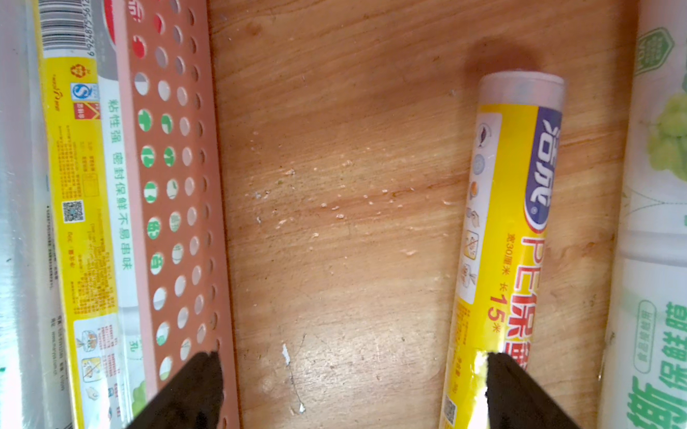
- For this image, determine the depth of the point at (x=678, y=165). Use a full sentence.
- The distance from the camera to the point at (x=678, y=165) is 5.7 inches.
- In three-dimensional space, how far apart are the point at (x=625, y=415) and the point at (x=145, y=46)? Use a full sentence.
- As the crow flies, the point at (x=625, y=415) to the point at (x=145, y=46) is 10.8 inches.
- Could you estimate how far the point at (x=635, y=354) is from the camera? Tell me briefly.
- The scene depth at the point at (x=635, y=354) is 6.5 inches.
- Based on this photo, what's the distance between the point at (x=433, y=168) and the point at (x=635, y=354)? Use a full sentence.
- From the point at (x=433, y=168) to the point at (x=635, y=354) it is 5.0 inches.
